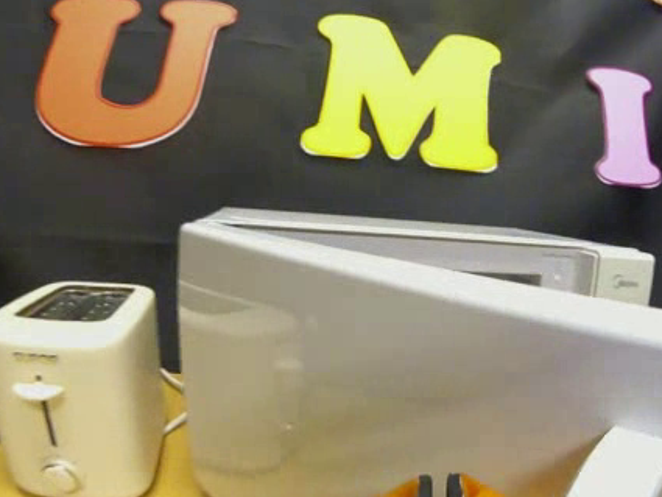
How far into the scene is the surface at (369, 310), counting from the camera? Reply in plain English.
Approximately 18.3 centimeters.
Does the toaster at (70, 388) lie farther from the camera than the surface at (443, 365)? Answer yes or no.
yes
How far back from the lens is the surface at (73, 479)? Reply in plain English.
30.6 centimeters or so.
Give the depth of the surface at (553, 7) relative to the camera. Reply in plain English.
About 83.1 centimeters.
Estimate the distance from the camera to the surface at (622, 457). Reply in plain English.
Close to 10.4 centimeters.
If I'm looking through this camera, how far away is the surface at (410, 122)? Reply in plain English.
Its depth is about 80.8 centimeters.
I want to know how far the surface at (365, 3) is from the camera. Reply in plain English.
78.2 centimeters from the camera.
